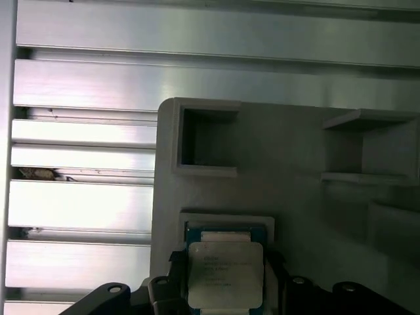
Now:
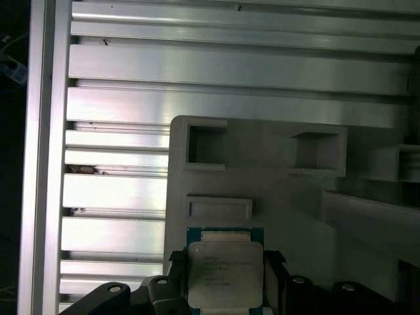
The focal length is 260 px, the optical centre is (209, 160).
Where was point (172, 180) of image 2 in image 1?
[160, 190]
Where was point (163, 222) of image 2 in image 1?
[148, 247]
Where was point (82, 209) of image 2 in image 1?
[38, 229]
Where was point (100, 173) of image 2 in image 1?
[63, 179]
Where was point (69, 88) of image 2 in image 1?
[16, 61]
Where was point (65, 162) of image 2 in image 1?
[13, 164]
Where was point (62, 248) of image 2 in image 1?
[7, 284]
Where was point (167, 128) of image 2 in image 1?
[154, 117]
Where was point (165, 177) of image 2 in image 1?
[152, 185]
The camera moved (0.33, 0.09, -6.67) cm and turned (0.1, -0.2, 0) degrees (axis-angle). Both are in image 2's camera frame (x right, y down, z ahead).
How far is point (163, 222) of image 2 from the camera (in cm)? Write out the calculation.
In image 1: (148, 247)
Lens distortion: small
With the camera's turn undone = (148, 247) rotated by (-0.1, 0.2, 0) degrees = (149, 247)
Disparity in y = 247 − 222 = 25 px
Pixels from centre = 247 − 160 = 87 px
Depth = (focal length × move down − pixels from centre × move ahead) / disparity = (260 × 0.09 − 87 × (-6.67)) / 25 = (23.4 − (-580.29)) / 25 = 603.69 / 25 = 24.1 cm
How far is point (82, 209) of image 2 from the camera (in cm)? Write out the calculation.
In image 1: (38, 229)
Lens distortion: small
With the camera's turn undone = (38, 229) rotated by (-0.1, 0.2, 0) degrees = (39, 229)
Disparity in x = 39 − 82 = -43 px
Pixels from centre = 39 − 209 = -170 px
Depth = (focal length × move right − pixels from centre × move ahead) / disparity = (260 × 0.33 − (-170) × (-6.67)) / (-43) = (85.8 − 1133.9) / (-43) = -1048.1 / (-43) = 24.4 cm
